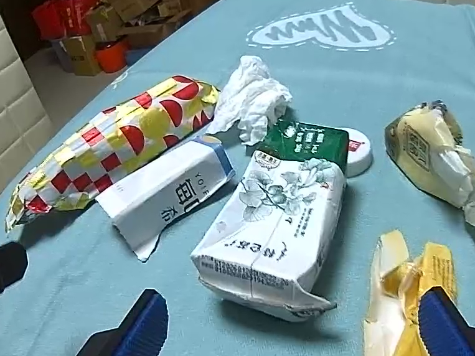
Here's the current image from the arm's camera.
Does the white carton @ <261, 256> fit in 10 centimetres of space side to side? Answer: Yes
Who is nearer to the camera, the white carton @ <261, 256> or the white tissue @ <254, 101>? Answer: The white carton.
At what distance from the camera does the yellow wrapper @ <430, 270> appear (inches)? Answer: Somewhere near 6.8 inches.
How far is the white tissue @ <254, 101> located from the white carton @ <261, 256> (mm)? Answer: Straight line: 143 millimetres.
